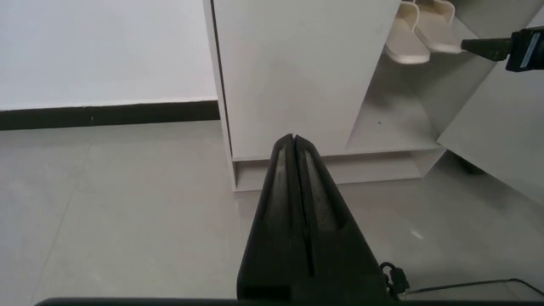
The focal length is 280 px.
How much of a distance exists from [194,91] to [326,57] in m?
0.323

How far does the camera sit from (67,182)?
0.509m

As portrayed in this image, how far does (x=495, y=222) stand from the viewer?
0.501 meters

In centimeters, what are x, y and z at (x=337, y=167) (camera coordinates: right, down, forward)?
(13.0, 2.3, 53.0)

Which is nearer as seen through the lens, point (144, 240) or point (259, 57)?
point (259, 57)

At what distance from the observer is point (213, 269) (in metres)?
0.434

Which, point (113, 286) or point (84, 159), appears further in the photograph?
point (84, 159)

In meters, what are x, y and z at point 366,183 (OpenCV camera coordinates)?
(0.186, 0.053, 0.532)

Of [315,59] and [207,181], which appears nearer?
[315,59]

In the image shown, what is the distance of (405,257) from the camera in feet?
1.492

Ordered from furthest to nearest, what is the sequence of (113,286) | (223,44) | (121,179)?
(121,179) > (113,286) > (223,44)

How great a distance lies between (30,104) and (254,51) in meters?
0.503

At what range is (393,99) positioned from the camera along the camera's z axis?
506 mm

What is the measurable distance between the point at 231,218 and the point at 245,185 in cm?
6.2

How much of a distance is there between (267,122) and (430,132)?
0.963 feet

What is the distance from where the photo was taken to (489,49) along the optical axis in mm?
237

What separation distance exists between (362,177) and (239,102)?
12.05 inches

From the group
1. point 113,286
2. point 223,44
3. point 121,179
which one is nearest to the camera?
point 223,44

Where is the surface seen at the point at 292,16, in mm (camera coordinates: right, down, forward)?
(22, -130, 262)

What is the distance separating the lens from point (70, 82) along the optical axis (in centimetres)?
50.4

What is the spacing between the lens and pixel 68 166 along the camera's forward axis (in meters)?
0.527

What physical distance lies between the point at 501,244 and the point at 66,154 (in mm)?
813

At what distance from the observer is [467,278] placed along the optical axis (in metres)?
0.443
